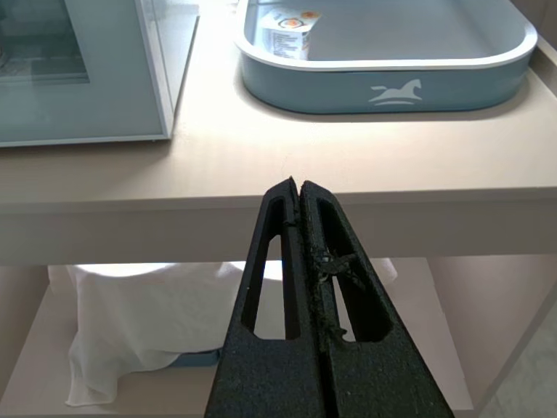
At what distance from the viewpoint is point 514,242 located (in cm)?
48.6

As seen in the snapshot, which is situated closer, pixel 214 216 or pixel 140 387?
pixel 214 216

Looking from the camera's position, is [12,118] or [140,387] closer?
[12,118]

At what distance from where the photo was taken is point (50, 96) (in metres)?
0.43

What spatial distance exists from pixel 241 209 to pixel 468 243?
0.768ft

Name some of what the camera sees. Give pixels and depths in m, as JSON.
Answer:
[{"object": "cup", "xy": [289, 32], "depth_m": 0.537}]

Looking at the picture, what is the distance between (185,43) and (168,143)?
0.17m

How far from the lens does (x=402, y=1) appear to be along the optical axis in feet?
2.42

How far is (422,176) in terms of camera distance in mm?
443

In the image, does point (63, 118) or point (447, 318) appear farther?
point (447, 318)

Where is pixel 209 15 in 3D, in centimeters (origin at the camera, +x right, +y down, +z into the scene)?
(-10.5, -29.3, 72.4)

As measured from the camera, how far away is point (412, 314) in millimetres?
897

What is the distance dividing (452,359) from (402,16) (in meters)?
0.57

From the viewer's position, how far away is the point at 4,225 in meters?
0.45

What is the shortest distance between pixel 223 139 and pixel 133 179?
101 millimetres

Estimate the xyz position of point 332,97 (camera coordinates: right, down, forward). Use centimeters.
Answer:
(5.7, -11.8, 50.7)

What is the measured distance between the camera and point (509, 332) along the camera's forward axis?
2.163ft

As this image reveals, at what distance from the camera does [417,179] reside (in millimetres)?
439
